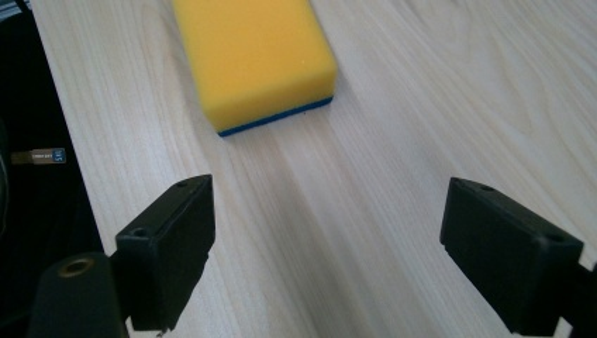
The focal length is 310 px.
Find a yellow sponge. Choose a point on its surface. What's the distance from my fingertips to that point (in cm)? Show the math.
Where the fingertips would meet: at (322, 186), depth ≈ 11.2 cm
Yellow sponge: at (262, 61), depth ≈ 15.1 cm
Forward = object depth - fingertip depth = 15.1 - 11.2 = 3.9 cm
Right of the fingertips ≈ -2.6 cm
Down from the fingertips ≈ -5.9 cm
Total distance = sqrt(forward^2 + right^2 + down^2) = sqrt(3.9^2 + (-2.6)^2 + (-5.9)^2) = 7.5 cm
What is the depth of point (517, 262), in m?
0.067
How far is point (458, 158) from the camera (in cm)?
17.1
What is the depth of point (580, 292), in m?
0.060
